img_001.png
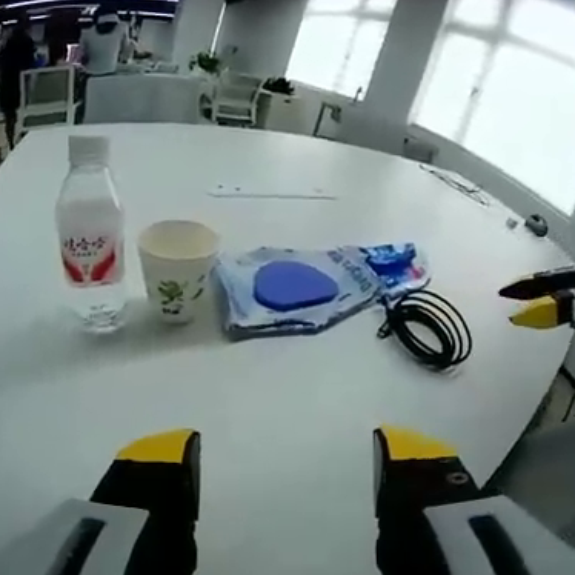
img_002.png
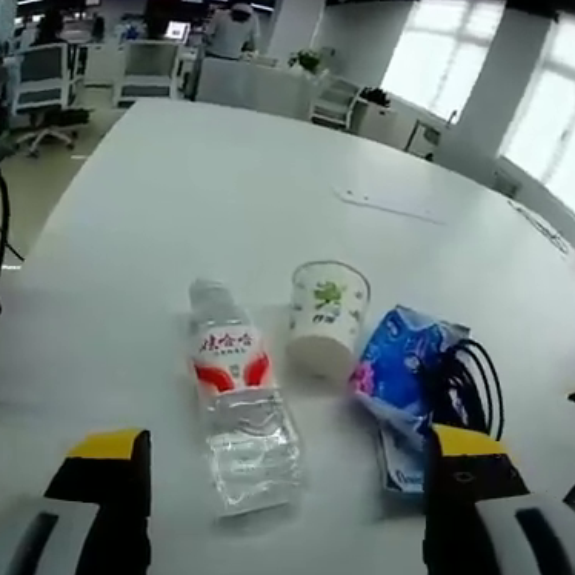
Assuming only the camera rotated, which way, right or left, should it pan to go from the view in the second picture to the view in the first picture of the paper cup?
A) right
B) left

A)

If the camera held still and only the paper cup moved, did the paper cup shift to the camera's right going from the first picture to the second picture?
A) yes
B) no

A)

